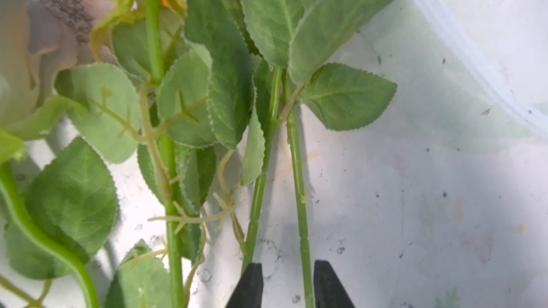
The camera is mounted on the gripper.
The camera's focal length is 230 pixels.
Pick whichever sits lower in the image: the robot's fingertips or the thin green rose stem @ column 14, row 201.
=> the robot's fingertips
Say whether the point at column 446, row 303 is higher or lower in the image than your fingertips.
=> lower
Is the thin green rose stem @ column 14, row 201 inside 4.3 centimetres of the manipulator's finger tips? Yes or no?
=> no
